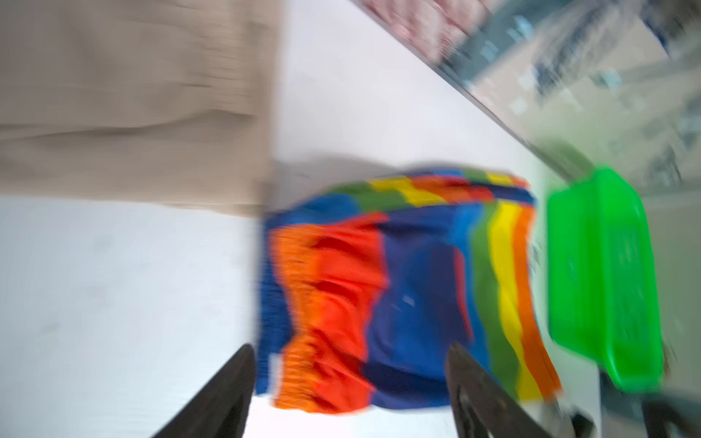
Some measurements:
depth of the beige shorts at 132,113 - 0.186 m.
the surface at 323,242 vs the striped shorts at 417,284 farther - The striped shorts at 417,284.
the surface at 61,90 distance from lens - 0.164 m.
the surface at 326,43 z distance from camera - 0.319 m.
farthest of the surface at 187,291 and the surface at 612,39 - The surface at 612,39.
line length the beige shorts at 132,113 to the striped shorts at 417,284 - 0.301 m.
the surface at 99,366 distance from lens - 0.183 m.
camera depth of the surface at 418,23 - 0.402 m.
